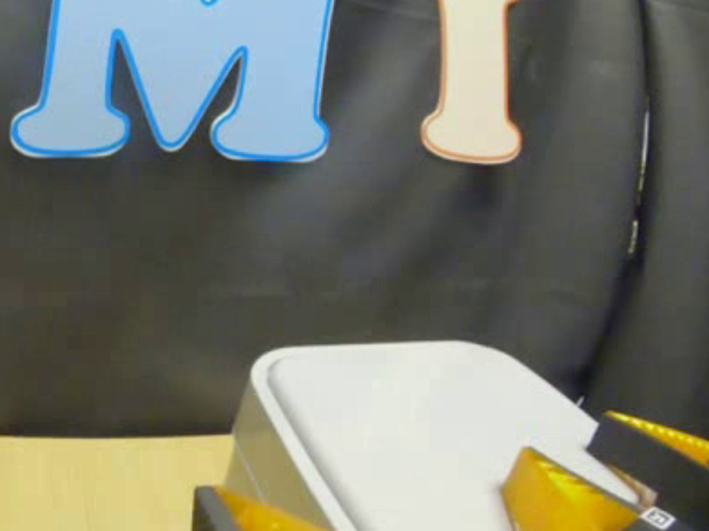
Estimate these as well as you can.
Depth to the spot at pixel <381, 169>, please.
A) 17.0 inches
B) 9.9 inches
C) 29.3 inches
C)
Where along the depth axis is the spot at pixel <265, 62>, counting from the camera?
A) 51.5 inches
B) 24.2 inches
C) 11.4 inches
B)
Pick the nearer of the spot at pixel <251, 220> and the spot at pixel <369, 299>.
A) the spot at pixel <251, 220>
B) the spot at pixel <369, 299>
A)
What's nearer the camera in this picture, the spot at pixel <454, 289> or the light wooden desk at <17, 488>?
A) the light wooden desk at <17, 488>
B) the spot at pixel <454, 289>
A)
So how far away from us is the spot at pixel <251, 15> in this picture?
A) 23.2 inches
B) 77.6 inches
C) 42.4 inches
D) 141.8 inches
A)
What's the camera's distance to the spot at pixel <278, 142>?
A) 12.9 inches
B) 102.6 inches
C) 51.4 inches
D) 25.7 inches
D)
